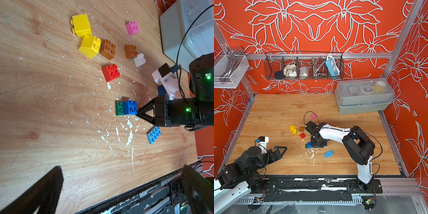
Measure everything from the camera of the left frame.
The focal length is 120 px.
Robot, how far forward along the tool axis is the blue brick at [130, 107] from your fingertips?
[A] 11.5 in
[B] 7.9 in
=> [B]
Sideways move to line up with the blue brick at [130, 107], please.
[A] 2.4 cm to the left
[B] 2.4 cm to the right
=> [B]
